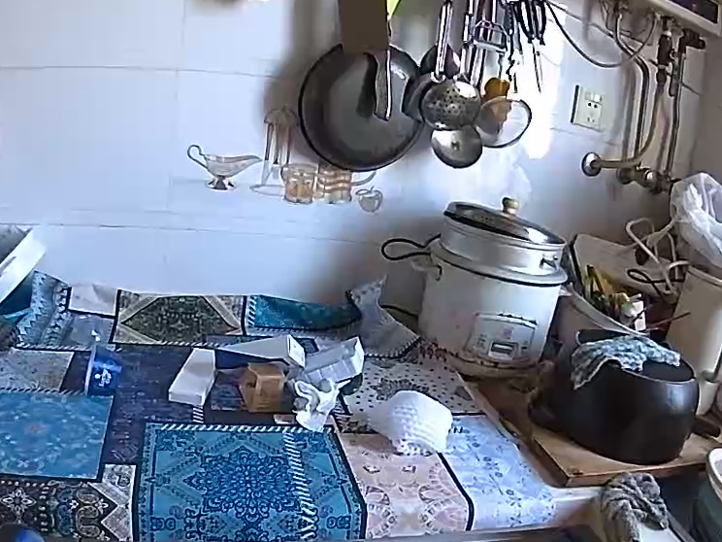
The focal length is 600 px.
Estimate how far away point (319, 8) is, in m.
0.903
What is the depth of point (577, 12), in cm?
95.1
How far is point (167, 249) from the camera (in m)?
1.049
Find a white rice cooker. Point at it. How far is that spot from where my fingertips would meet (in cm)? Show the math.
Where the fingertips would meet: at (297, 517), depth ≈ 13.1 cm
White rice cooker: at (492, 267), depth ≈ 90.0 cm
Ahead = object depth - fingertip depth = 90.0 - 13.1 = 76.9 cm
Right of the fingertips ≈ 30.6 cm
Down from the fingertips ≈ -18.3 cm
Total distance = sqrt(ahead^2 + right^2 + down^2) = sqrt(76.9^2 + 30.6^2 + (-18.3)^2) = 84.8 cm
